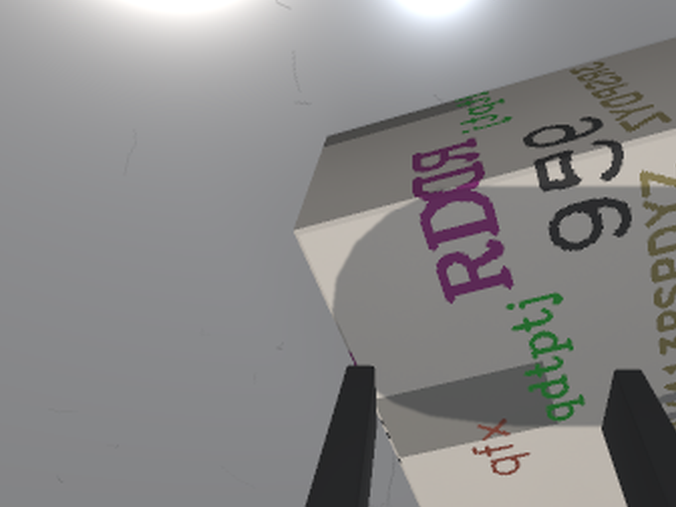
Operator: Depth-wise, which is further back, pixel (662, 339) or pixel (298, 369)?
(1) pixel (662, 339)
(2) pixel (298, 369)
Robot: 2
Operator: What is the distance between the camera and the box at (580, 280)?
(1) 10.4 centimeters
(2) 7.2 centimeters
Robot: 1
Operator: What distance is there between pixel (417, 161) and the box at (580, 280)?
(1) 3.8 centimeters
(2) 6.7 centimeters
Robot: 1
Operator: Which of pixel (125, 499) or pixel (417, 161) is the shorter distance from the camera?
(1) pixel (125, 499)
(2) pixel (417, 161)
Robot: 2
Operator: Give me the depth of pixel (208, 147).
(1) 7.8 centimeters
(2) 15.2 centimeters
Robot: 2
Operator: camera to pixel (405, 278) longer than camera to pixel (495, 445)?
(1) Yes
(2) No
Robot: 2
